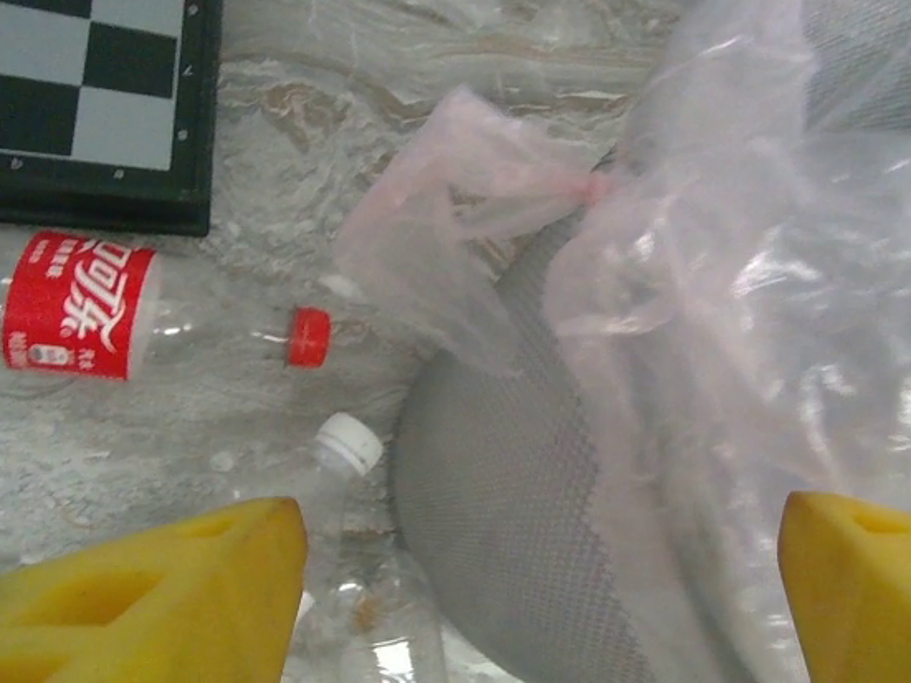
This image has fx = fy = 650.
1. To get the black-and-white chequered board at pixel [93, 55] out of the picture by the shortest sideways route, do I slide it right or left?
Left
2. Would the black-and-white chequered board at pixel [93, 55] sit on the right once the photo is rotated through 180 degrees?
Yes
